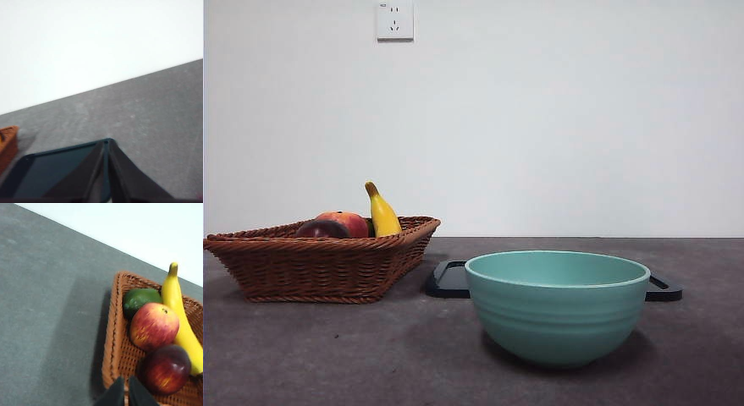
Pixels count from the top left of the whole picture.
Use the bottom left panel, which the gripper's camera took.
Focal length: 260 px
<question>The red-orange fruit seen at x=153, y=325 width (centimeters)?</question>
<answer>6.7</answer>
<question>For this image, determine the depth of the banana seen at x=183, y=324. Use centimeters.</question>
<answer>42.6</answer>
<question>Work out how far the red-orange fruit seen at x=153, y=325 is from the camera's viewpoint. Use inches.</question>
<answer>14.2</answer>
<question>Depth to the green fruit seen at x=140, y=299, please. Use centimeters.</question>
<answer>42.0</answer>
